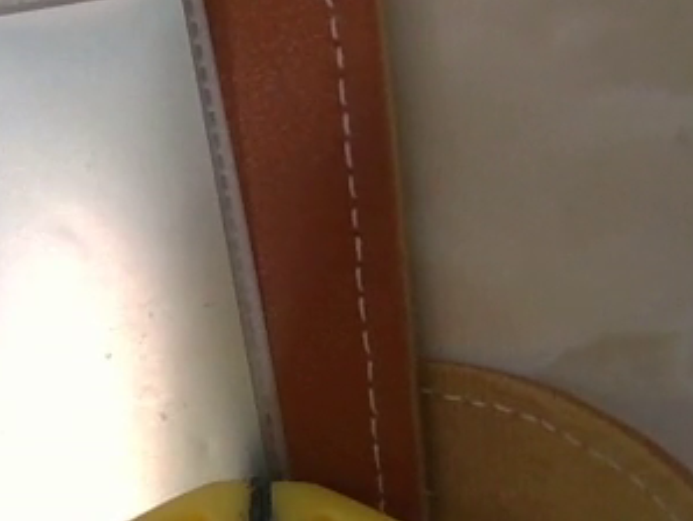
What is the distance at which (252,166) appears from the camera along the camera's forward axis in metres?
0.086

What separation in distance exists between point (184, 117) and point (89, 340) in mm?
28

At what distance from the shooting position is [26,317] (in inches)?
3.91

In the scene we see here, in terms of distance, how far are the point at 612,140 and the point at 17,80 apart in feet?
0.190

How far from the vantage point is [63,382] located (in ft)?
0.329

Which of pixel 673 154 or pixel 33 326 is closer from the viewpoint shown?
pixel 673 154

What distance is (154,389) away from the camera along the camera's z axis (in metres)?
0.097

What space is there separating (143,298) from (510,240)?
3.7cm

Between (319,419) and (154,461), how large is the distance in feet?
0.069

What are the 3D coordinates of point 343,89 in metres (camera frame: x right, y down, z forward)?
(0.000, -0.015, 0.082)

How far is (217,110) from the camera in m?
0.085

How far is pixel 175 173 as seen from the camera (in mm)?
88

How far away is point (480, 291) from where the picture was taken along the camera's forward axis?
3.44 inches

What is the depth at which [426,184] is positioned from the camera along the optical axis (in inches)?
3.40

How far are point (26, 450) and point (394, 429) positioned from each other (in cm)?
4.5

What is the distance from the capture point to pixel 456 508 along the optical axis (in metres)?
0.091

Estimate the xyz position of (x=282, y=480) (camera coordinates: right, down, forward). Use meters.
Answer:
(-0.007, 0.022, 0.095)

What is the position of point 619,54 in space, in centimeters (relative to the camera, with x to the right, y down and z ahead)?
(2.3, -1.7, 7.7)
